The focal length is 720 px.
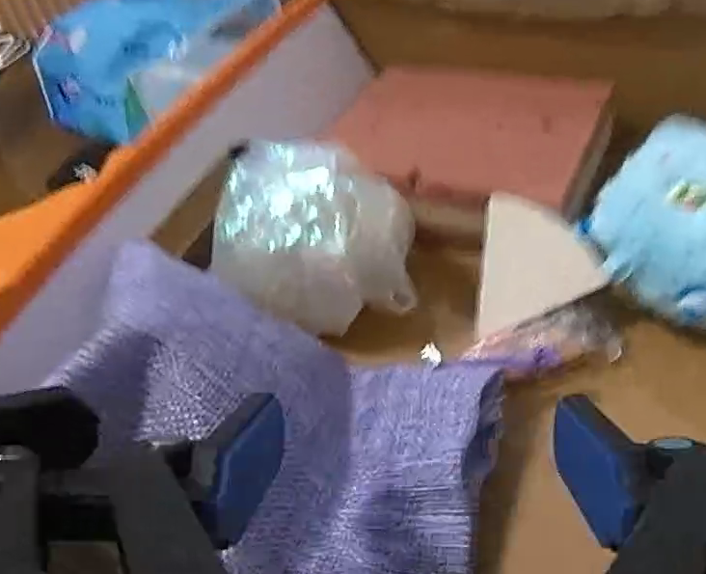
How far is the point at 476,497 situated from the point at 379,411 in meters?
0.038

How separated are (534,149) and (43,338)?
16.9 cm

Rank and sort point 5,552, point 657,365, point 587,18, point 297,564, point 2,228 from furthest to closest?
point 2,228, point 587,18, point 657,365, point 297,564, point 5,552

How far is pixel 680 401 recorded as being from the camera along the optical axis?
0.626 feet

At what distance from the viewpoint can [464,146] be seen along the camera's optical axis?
247 millimetres

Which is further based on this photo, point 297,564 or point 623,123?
point 623,123

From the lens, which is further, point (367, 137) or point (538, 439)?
point (367, 137)

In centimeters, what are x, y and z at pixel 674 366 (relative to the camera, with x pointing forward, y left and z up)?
(19.9, -9.6, -2.5)

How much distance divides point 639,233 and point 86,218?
0.168 m

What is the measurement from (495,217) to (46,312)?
141 millimetres

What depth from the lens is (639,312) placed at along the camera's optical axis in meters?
0.216

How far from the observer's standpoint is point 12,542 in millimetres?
70

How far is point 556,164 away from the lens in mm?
227

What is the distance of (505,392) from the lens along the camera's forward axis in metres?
0.210

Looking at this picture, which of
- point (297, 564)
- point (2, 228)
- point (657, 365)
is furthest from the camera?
point (2, 228)

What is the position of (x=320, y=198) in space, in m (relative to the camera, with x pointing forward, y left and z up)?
(0.209, 0.010, 0.026)

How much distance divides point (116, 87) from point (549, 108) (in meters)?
0.227

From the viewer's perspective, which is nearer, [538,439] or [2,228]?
[538,439]

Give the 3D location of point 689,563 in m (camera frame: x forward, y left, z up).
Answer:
(0.062, -0.033, -0.028)

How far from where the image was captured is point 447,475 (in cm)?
18.2

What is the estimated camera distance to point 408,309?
22.4 cm

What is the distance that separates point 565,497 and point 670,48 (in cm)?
16.1

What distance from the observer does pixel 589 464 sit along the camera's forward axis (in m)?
0.109
